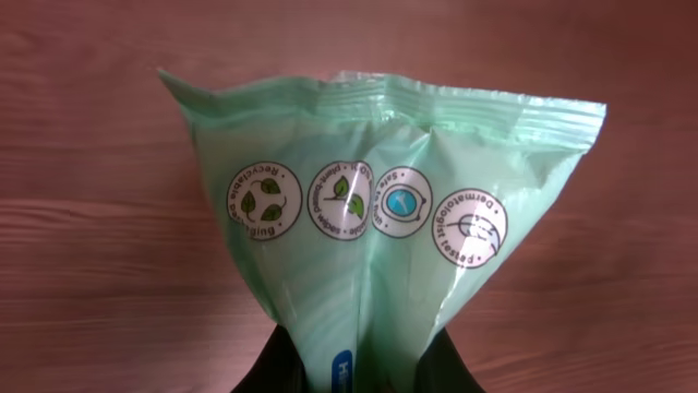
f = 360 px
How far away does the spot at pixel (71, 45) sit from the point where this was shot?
In this image, the depth of the spot at pixel (71, 45) is roughly 267 mm.
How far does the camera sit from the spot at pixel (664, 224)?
In camera coordinates, the spot at pixel (664, 224) has a depth of 443 mm.
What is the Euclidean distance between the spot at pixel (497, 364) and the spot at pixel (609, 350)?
The spot at pixel (609, 350) lies at a distance from the spot at pixel (497, 364) of about 163 mm.
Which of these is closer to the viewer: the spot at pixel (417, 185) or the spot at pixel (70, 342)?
The nearer to the camera, of the spot at pixel (417, 185) and the spot at pixel (70, 342), is the spot at pixel (417, 185).
